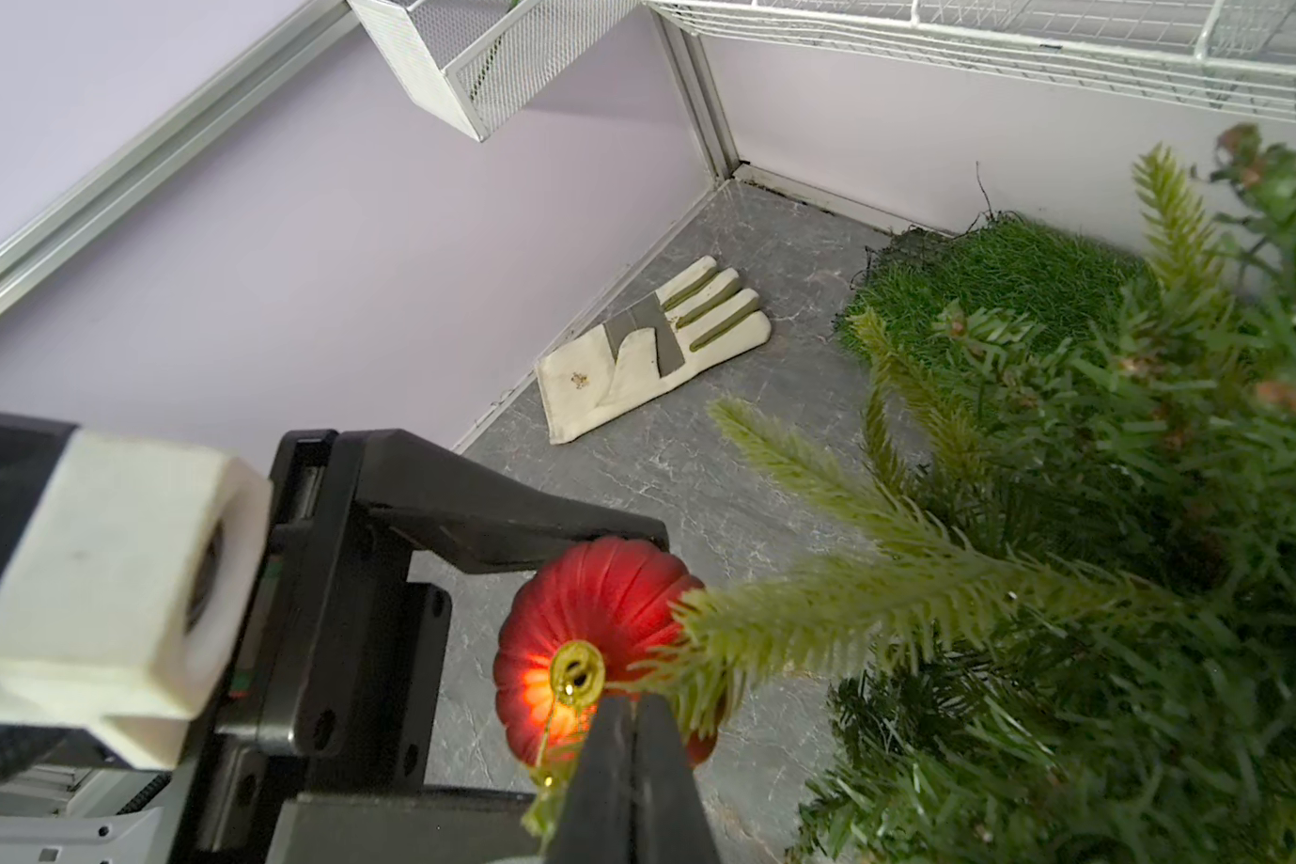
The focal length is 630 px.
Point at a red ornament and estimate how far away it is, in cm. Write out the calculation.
Position in the image: (591, 619)
Opposite edges: (497, 713), (662, 551)
Size in pixels = sqrt((662 - 497)^2 + (713 - 551)^2) = 231 px
Physical size: about 4.7 cm
Depth = focal length * physical size / size in pixels = 630 * 4.7 / 231 = 12.8 cm
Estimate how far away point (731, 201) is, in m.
0.772
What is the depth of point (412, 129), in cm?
59.8
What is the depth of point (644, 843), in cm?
6.3
